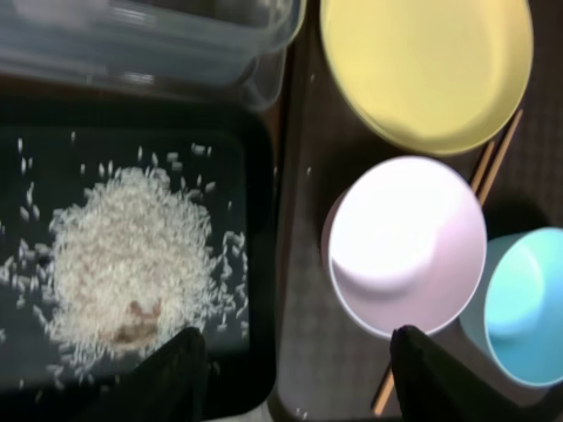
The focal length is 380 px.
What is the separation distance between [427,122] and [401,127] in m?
0.02

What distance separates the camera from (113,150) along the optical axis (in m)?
0.24

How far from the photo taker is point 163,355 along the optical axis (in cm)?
7.6

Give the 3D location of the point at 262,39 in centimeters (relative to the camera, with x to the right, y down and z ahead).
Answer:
(-0.9, -8.0, 17.8)

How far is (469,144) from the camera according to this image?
0.968ft

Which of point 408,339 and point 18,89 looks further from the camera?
point 18,89

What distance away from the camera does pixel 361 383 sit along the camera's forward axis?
28.9cm

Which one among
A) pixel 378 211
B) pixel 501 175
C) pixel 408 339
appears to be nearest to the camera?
pixel 408 339

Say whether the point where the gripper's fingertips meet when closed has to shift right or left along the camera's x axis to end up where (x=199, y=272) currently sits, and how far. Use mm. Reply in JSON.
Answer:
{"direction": "left", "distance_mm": 57}

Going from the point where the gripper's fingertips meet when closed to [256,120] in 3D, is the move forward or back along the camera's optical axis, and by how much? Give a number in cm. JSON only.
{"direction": "forward", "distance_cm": 13.4}

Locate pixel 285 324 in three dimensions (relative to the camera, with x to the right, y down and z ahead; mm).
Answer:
(3, 81, 271)

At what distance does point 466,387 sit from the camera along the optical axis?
2.41 inches

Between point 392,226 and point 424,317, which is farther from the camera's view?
point 392,226

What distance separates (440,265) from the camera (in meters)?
0.29

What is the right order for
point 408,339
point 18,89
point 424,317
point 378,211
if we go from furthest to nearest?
1. point 378,211
2. point 424,317
3. point 18,89
4. point 408,339

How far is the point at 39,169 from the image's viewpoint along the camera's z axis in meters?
0.23

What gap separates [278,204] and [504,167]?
0.20m

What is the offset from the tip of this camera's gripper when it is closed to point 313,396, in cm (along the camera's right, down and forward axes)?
(2.1, 10.3, 18.3)

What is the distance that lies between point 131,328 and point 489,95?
12.66 inches

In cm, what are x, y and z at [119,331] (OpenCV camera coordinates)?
(-10.2, 7.6, 24.2)

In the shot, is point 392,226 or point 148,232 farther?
point 392,226

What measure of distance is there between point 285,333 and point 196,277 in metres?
0.07

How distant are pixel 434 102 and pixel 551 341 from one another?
221 mm

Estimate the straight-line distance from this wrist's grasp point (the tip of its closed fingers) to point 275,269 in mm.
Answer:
153

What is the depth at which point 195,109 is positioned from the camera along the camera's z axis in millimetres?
228

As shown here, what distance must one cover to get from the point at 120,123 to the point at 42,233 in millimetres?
80

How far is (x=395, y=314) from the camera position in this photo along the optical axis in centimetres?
26.8
